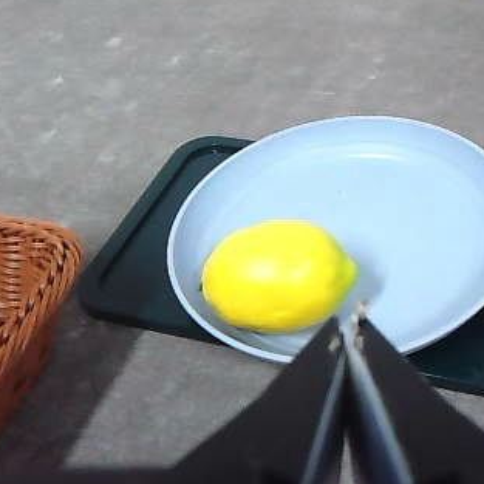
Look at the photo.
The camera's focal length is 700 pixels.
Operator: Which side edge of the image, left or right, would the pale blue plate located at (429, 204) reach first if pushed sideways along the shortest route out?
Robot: Right
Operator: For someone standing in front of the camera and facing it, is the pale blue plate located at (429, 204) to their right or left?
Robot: Left
